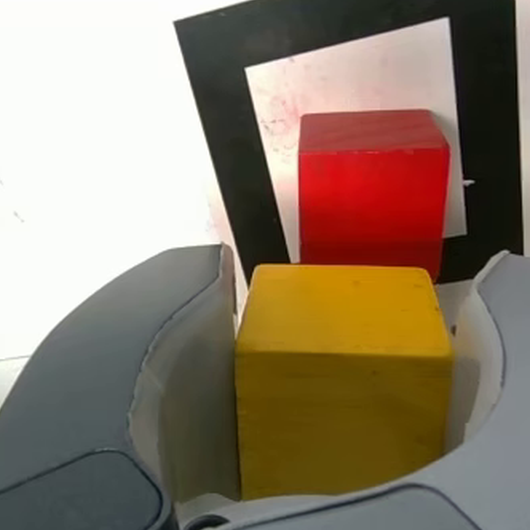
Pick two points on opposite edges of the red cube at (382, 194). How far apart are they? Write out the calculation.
Real size ≈ 3.9 cm
Endpoints: (299, 194), (446, 194)
Size in pixels = 446 - 299 = 147 px
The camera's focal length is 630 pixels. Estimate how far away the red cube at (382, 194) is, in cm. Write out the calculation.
Depth = focal length * real size / size in pixels = 630 * 3.9 / 147 = 16.7 cm
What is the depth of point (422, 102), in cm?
19.3
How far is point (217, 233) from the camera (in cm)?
22.6
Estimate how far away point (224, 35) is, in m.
0.191
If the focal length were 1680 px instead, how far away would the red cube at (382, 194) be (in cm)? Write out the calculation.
Depth = focal length * real size / size in pixels = 1680 * 3.9 / 147 = 44.6 cm
